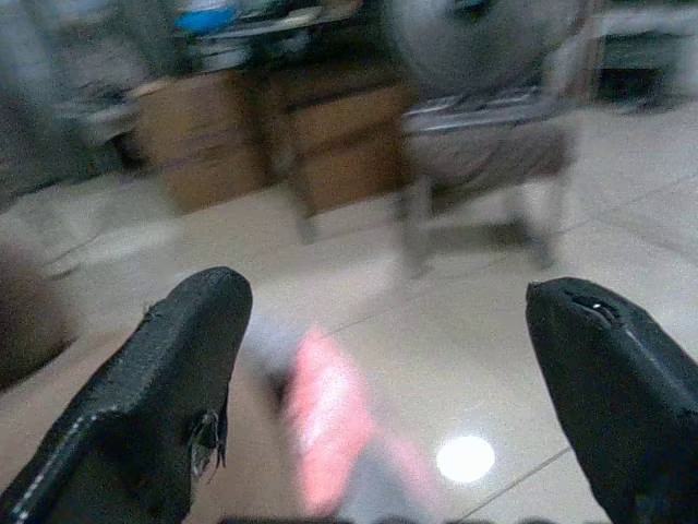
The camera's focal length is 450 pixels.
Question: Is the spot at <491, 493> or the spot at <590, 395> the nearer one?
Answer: The spot at <590, 395>.

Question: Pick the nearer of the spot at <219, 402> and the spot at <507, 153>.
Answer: The spot at <219, 402>.

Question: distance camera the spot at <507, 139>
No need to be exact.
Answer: 42 inches.

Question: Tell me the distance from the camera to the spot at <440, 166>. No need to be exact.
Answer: 43 inches.

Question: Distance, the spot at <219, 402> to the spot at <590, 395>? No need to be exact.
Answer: 3 inches.

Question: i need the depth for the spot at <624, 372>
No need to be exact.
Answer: 3 inches.

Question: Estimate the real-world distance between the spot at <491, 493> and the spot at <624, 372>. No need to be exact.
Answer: 33 inches.

